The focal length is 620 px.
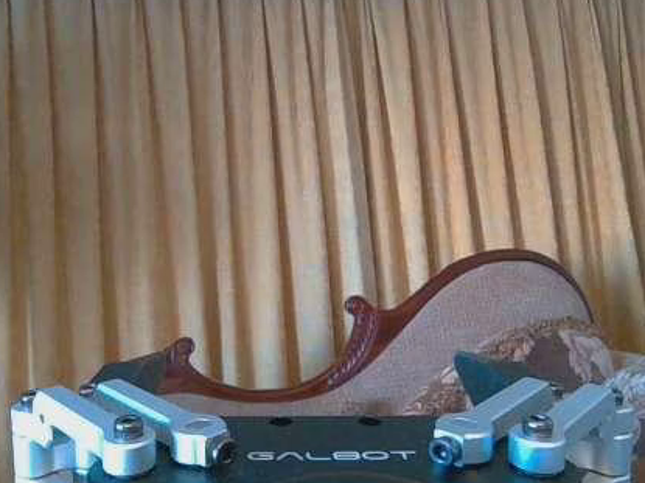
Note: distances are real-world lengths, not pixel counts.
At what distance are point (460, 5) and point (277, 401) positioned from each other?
6.244ft

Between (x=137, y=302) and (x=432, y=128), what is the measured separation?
143.4cm

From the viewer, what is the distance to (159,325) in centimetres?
236.6

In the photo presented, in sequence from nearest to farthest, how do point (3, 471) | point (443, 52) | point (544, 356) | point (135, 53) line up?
point (544, 356)
point (3, 471)
point (135, 53)
point (443, 52)

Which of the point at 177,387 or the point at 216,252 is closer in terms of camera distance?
the point at 177,387

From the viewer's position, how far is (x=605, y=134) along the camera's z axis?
110.06 inches

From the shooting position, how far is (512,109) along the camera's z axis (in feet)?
8.98

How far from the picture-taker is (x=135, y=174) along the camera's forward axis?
237.3 centimetres

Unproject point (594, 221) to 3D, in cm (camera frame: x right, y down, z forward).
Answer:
(121.4, -9.2, 281.9)

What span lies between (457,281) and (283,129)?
0.95m

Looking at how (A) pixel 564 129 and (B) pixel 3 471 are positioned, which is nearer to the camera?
(B) pixel 3 471

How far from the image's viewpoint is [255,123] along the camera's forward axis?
2.48 m

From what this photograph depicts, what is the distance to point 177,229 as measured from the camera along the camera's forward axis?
7.864ft

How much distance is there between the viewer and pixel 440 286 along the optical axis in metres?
2.04

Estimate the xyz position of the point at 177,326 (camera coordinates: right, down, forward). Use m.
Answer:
(-0.565, 0.333, 2.369)

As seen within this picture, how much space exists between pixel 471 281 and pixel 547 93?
1190mm

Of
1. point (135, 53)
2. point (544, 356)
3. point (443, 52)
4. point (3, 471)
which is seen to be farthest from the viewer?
point (443, 52)

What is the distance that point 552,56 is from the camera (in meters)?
2.79

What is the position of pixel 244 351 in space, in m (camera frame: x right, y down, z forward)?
(-0.311, 0.439, 2.439)

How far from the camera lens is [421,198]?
2.64 m

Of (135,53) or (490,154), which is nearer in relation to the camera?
(135,53)

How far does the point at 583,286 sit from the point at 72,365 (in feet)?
7.09

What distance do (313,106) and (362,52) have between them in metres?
0.35
